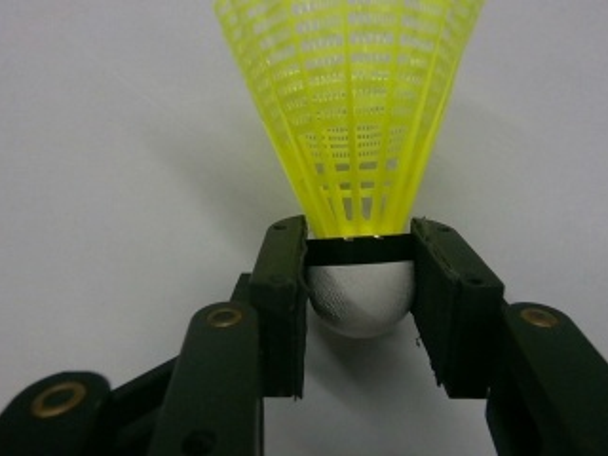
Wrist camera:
the yellow skirt at (354, 105) camera distance:
0.071 m
the spot at (209, 95) depth from viewpoint:
0.142 m
depth to the spot at (382, 206):
0.077 m
depth to the spot at (479, 287):
0.066 m
sensor-to-spot at (449, 145) distance:
0.138 m
